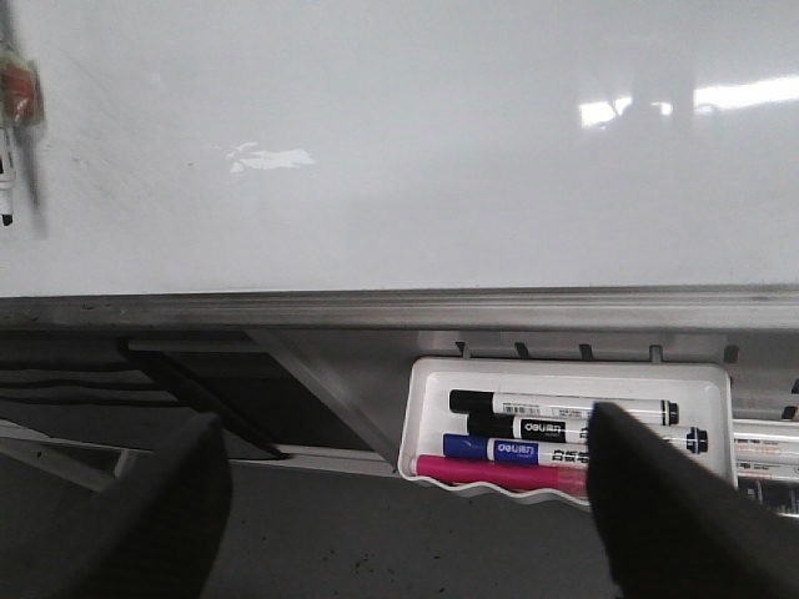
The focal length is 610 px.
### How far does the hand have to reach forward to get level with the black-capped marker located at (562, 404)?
9.7 in

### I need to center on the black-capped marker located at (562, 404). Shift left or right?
right

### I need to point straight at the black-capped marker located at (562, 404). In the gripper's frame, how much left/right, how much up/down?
4.2 in right, then 5.6 in down

